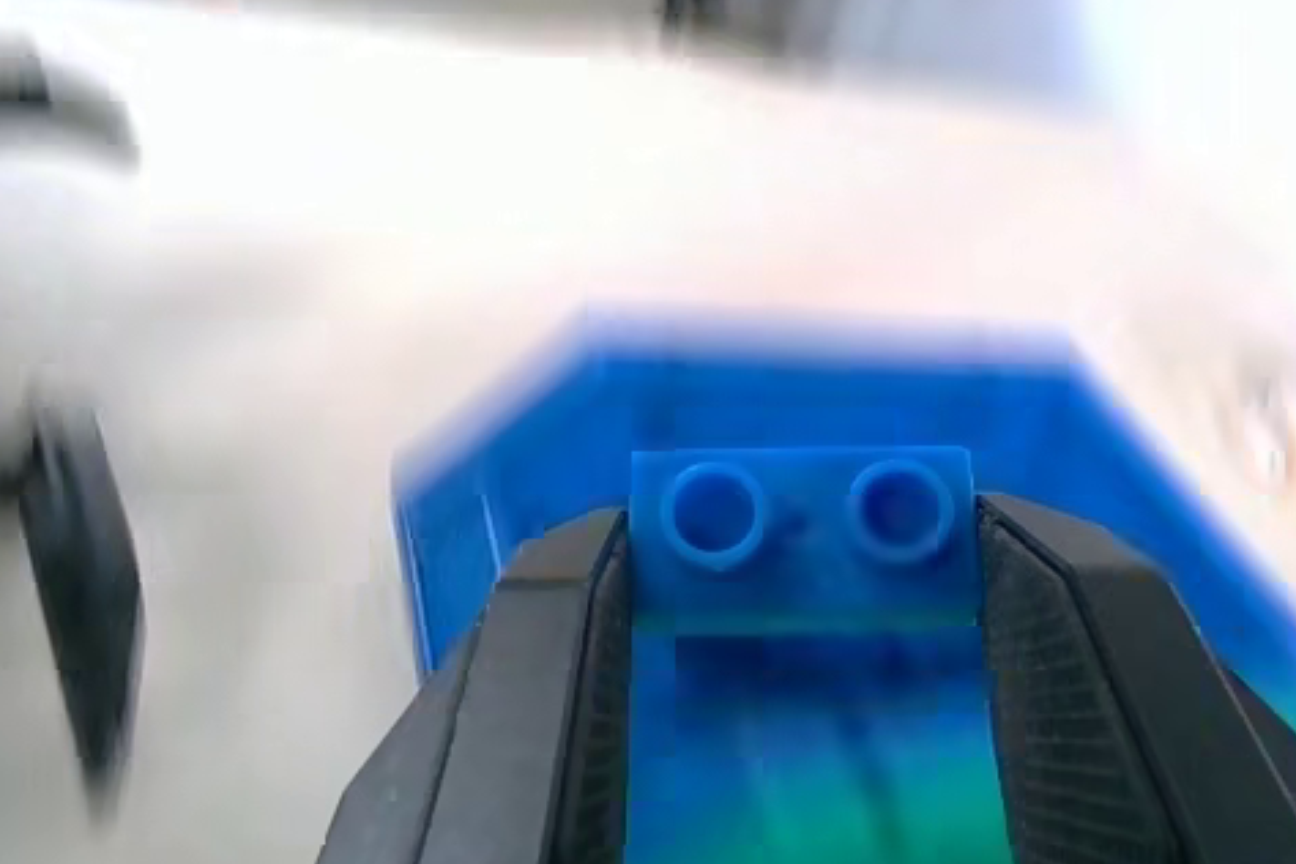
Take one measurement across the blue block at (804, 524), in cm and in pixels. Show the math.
Real size ~ 1.7 cm
Edge pixels: (802, 446), (807, 632)
Size in the image = sqrt((807 - 802)**2 + (632 - 446)**2) = 186 px
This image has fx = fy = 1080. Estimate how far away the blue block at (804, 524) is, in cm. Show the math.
Depth = focal length * real size / size in the image = 1080 * 1.7 / 186 = 9.9 cm
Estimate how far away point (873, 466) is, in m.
0.099
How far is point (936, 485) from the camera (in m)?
0.099
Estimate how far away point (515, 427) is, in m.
0.222
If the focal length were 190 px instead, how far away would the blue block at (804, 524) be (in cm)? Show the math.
Depth = focal length * real size / size in the image = 190 * 1.7 / 186 = 1.7 cm
